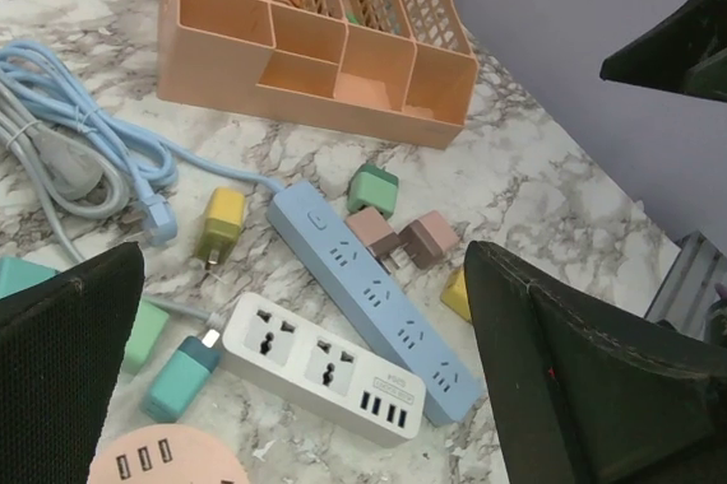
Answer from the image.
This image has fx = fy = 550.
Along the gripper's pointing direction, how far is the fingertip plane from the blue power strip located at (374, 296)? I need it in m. 0.137 m
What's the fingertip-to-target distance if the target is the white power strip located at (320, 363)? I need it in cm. 26.7 cm
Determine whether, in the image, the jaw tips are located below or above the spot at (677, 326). Above
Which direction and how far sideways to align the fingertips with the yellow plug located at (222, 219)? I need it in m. Left: 0.071 m
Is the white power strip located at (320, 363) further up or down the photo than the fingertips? Down
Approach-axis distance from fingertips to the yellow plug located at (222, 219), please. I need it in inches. 6.4 in
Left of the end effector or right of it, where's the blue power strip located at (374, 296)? Right
